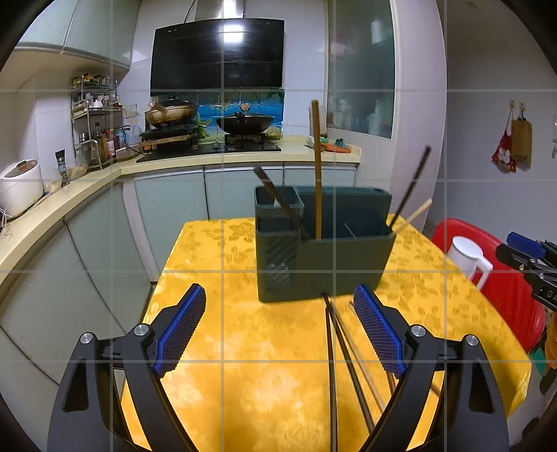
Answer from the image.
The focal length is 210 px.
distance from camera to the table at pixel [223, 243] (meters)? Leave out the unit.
0.469
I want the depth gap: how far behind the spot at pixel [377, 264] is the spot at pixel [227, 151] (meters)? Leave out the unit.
0.641
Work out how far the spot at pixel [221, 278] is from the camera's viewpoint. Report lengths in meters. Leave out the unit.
0.373
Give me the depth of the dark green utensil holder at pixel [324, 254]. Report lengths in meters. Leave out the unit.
0.287
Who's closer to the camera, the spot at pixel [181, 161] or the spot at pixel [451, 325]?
spot at pixel [451, 325]
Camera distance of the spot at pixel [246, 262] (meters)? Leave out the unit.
0.416
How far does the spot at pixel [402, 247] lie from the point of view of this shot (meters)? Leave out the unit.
0.472
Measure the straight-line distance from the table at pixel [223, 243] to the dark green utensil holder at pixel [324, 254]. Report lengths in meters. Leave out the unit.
0.260
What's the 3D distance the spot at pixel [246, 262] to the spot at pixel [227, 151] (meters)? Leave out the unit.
0.719
